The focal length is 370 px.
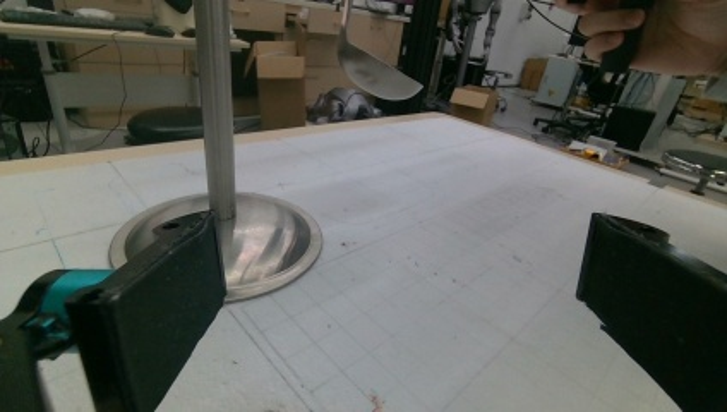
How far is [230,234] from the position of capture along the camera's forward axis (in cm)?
27.2

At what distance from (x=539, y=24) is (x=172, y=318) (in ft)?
15.578

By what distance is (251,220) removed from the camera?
294 millimetres

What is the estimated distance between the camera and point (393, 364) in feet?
0.660

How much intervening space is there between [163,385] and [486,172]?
0.493 m

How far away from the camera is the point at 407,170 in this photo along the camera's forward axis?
474mm

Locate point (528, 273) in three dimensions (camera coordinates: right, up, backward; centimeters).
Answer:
(13.3, -5.5, -29.9)

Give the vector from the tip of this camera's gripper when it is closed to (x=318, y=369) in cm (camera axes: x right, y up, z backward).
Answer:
(-3.3, -7.7, -7.8)

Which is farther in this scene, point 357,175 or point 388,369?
point 357,175

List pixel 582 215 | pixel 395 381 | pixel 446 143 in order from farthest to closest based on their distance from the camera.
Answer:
pixel 446 143
pixel 582 215
pixel 395 381

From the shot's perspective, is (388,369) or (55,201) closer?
(388,369)

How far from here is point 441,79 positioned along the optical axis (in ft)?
11.596

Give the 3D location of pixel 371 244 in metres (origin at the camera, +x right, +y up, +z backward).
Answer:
(0.006, -0.032, -0.307)

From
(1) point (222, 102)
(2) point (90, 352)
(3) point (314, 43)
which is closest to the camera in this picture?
(2) point (90, 352)

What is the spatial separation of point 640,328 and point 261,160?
41.6 centimetres

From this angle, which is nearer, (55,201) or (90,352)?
(90,352)

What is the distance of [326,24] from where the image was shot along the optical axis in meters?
2.558

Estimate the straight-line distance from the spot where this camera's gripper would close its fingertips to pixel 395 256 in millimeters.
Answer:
186

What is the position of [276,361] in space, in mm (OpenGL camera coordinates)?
(-45, -80, -192)

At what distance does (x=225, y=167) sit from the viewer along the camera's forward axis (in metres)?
0.259

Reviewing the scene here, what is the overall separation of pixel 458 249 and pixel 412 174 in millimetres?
170

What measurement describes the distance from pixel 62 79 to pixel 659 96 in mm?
4248

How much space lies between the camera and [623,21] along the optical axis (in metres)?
0.317

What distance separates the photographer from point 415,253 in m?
0.303

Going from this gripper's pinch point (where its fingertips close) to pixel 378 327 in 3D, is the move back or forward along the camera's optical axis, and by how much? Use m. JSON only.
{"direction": "forward", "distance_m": 0.111}

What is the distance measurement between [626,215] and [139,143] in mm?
1175

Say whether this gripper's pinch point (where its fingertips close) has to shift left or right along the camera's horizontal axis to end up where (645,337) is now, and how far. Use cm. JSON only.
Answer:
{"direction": "right", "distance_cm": 4.1}
